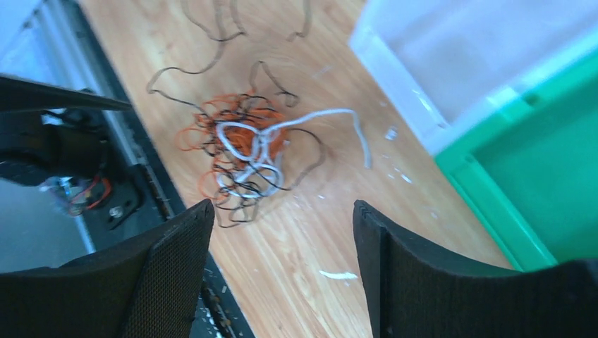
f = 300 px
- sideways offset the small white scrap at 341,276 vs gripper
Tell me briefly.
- Roughly 4.8 centimeters to the right.
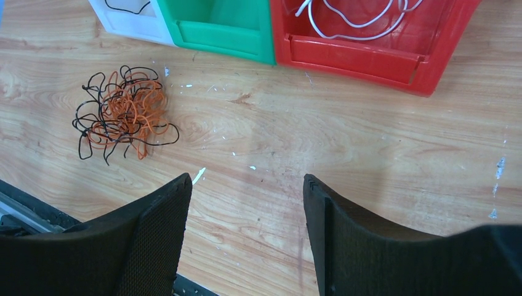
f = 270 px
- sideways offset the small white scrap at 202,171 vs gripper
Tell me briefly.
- Roughly 5.6 centimeters to the left.
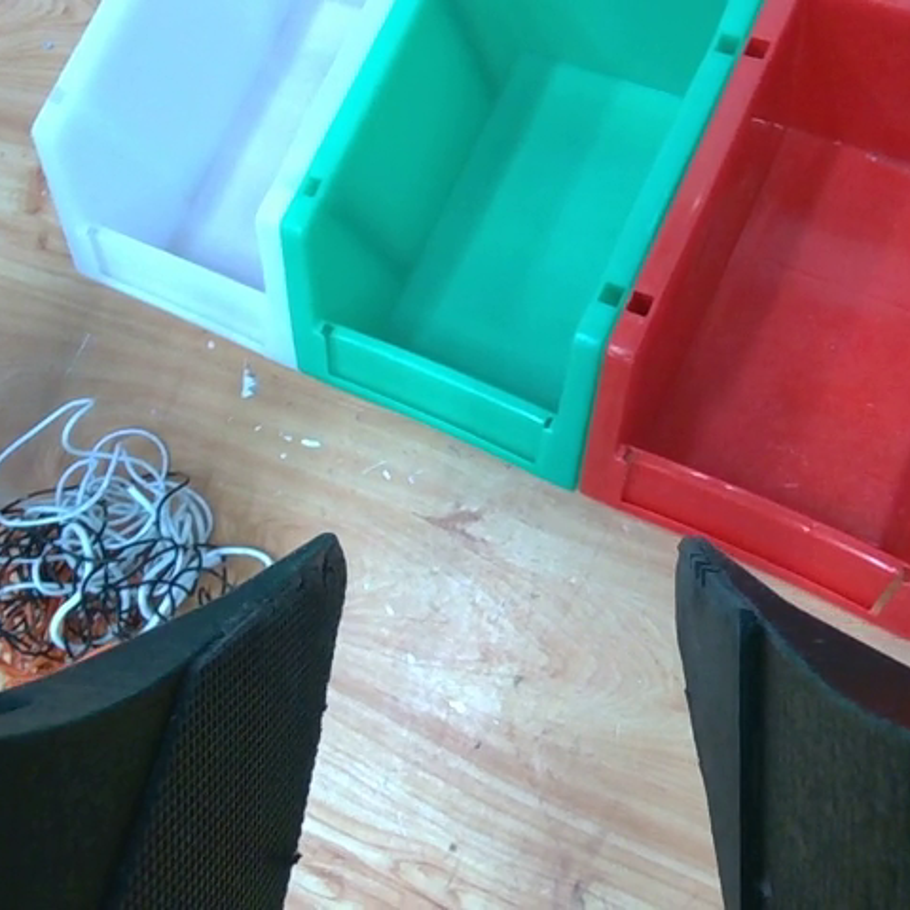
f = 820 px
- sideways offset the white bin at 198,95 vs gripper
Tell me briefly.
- Roughly 14.8 centimeters to the left.
